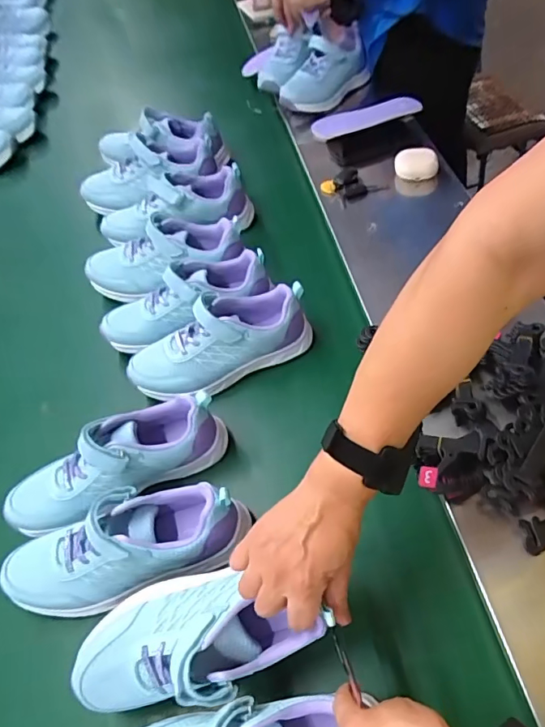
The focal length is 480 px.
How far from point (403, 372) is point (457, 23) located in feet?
3.181

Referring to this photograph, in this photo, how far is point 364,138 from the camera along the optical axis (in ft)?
3.204

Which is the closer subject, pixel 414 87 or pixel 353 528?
pixel 353 528

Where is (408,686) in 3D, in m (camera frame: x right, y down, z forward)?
(0.126, 0.301, 0.378)

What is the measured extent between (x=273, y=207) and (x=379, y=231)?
302 mm

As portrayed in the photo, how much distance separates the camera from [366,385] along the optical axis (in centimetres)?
32.8

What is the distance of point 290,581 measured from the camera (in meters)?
0.335

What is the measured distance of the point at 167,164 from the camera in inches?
37.02

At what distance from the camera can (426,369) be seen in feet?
1.023

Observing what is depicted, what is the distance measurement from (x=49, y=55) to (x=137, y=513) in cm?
149.0

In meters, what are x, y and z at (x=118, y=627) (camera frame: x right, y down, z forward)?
(-0.127, 0.237, 0.424)

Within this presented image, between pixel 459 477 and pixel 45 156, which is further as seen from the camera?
pixel 45 156

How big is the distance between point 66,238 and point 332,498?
1.033m

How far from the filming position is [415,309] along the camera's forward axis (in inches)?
11.79

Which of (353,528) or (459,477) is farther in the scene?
(459,477)

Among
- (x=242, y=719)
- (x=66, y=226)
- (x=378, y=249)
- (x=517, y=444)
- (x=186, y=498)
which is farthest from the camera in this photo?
(x=66, y=226)

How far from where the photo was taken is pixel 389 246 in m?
0.752

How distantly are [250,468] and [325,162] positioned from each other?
72.1 centimetres

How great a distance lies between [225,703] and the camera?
35.2 cm

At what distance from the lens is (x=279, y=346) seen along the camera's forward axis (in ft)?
2.147

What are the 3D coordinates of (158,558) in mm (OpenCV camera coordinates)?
(-102, 197, 473)

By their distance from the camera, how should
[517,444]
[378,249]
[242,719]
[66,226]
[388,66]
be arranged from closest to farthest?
[242,719], [517,444], [378,249], [388,66], [66,226]

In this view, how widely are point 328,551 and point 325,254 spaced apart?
2.542ft
